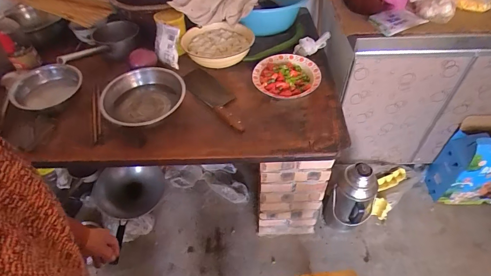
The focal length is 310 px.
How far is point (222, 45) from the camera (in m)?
1.061
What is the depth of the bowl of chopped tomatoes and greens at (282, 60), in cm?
99.0
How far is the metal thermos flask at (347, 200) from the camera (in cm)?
122.5
